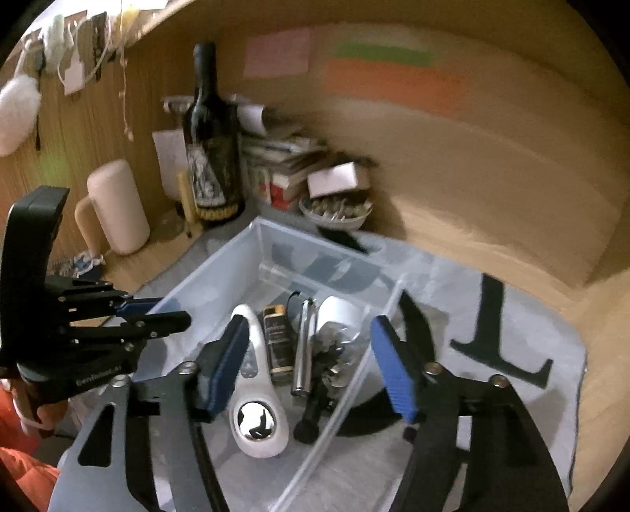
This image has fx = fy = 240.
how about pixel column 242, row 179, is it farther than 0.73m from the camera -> no
